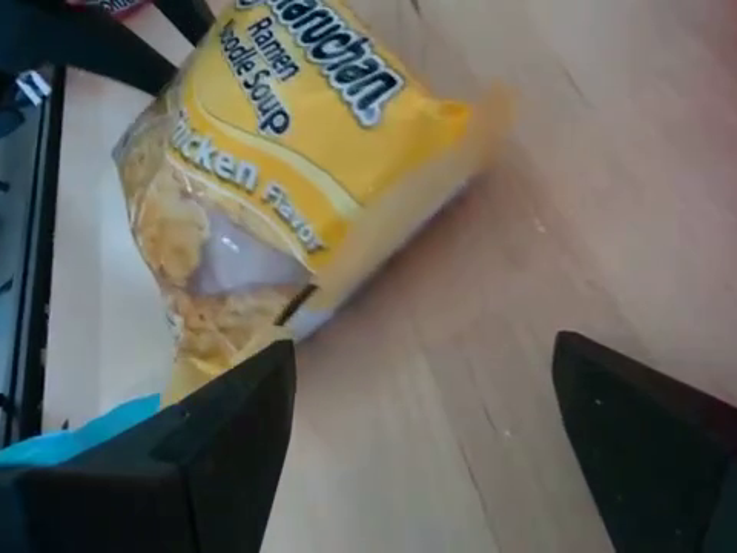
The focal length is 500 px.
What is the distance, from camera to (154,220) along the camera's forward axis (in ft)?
0.46

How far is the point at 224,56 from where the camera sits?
13.4 cm

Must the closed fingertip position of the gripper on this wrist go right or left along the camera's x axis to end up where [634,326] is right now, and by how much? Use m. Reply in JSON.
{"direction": "right", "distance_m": 0.043}

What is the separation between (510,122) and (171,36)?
0.720 ft

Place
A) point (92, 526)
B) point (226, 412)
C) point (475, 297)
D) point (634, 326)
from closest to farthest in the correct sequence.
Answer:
point (92, 526), point (226, 412), point (634, 326), point (475, 297)

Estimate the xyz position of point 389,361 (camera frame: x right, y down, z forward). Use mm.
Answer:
(6, 23, 133)

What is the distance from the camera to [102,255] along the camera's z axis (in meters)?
0.24

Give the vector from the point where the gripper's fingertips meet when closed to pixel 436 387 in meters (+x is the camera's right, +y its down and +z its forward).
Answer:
(0.004, 0.008, 0.014)

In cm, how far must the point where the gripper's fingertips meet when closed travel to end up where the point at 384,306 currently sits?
3.3

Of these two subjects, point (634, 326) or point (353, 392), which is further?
point (353, 392)

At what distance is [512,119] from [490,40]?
0.03 meters

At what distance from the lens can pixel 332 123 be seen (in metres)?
0.12

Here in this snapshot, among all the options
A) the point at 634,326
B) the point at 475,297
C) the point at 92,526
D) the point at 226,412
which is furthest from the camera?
the point at 475,297

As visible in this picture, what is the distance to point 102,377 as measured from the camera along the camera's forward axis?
8.11 inches

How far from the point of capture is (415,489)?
0.12 m

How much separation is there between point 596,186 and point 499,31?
0.06 meters

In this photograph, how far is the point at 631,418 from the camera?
0.08 m

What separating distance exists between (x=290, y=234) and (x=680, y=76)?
0.10 metres

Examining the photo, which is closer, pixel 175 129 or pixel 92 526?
pixel 92 526

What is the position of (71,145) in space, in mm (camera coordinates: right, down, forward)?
(-179, -79, 304)

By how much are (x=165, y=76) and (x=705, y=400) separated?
206mm

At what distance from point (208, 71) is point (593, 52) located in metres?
0.10

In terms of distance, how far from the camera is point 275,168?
119 millimetres

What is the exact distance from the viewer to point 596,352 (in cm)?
9.4

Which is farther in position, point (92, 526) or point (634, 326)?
point (634, 326)

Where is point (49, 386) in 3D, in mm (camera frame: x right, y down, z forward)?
(-144, 49, 227)

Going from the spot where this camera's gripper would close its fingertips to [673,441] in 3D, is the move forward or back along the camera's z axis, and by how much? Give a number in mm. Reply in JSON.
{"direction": "back", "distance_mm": 40}
